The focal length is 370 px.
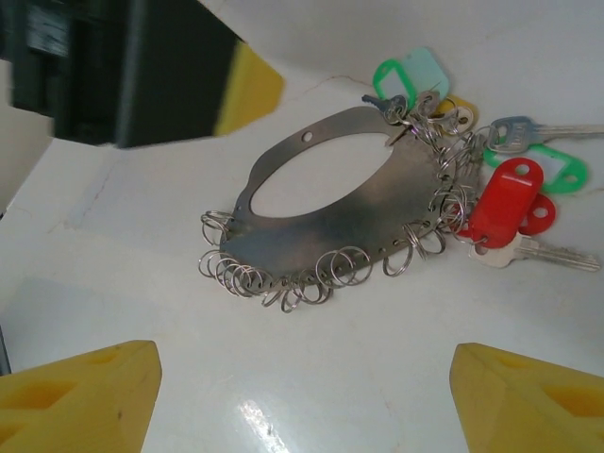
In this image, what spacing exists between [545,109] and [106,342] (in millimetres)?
362

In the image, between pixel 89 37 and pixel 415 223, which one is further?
pixel 415 223

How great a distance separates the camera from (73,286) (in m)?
0.376

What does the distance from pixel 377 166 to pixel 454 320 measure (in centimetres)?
10.4

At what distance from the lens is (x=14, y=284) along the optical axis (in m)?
0.445

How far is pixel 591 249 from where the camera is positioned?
0.165m

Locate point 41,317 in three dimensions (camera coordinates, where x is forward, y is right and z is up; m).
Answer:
(0.388, -0.274, -0.096)

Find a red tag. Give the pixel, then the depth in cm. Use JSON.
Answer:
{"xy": [505, 200], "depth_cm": 18.1}

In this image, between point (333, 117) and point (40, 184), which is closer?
point (333, 117)

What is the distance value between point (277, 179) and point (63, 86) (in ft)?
0.558

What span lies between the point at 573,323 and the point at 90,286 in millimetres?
382

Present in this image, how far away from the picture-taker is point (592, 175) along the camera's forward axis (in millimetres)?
174

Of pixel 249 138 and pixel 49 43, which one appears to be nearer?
pixel 49 43

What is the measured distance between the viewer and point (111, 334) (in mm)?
319

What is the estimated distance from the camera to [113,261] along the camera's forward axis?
35.3 cm

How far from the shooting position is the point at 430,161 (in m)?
0.219

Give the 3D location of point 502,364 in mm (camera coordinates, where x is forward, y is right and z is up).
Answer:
(77, 42, -29)

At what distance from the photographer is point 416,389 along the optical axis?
0.599ft
